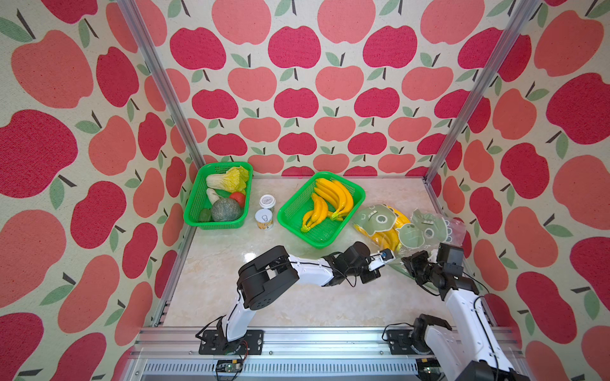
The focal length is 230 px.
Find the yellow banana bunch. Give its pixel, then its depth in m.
(337, 194), 1.043 m
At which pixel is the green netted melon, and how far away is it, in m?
(223, 209), 0.961 m
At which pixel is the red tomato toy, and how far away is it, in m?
(238, 196), 1.057 m
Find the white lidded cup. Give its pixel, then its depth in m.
(266, 201), 1.047 m
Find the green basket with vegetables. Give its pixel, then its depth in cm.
(219, 195), 111.5 cm
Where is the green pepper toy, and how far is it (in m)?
(206, 213), 1.015 m
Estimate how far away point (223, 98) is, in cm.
94.9
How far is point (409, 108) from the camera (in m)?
0.991
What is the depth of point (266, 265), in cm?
52.7
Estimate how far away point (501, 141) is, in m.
0.811
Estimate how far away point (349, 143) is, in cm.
112.4
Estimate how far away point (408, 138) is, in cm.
110.3
